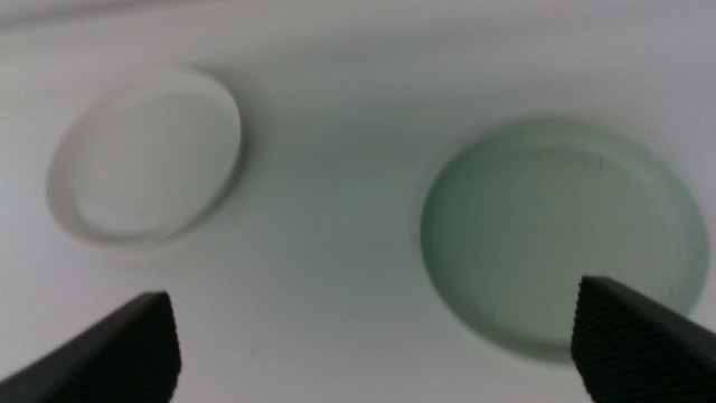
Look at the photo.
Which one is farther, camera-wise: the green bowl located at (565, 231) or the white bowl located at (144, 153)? white bowl
